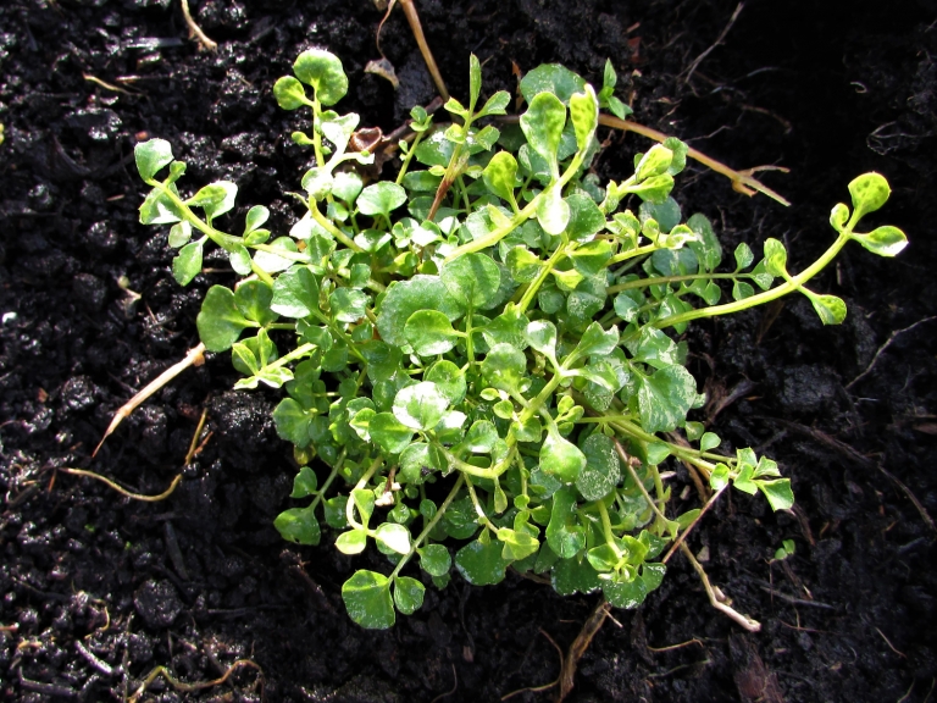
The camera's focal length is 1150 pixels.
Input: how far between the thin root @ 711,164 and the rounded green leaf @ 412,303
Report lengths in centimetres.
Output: Roughly 5.9 centimetres.
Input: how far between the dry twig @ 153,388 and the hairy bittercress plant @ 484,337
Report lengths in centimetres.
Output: Roughly 5.8 centimetres.
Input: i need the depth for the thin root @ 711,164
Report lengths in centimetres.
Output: The camera is 17.7 centimetres from the thin root @ 711,164.
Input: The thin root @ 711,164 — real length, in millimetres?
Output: Somewhere around 32 millimetres.
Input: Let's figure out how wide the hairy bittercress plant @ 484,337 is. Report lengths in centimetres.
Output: 9.2 centimetres or so.
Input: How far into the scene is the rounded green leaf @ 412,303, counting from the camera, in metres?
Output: Somewhere near 0.145 metres.
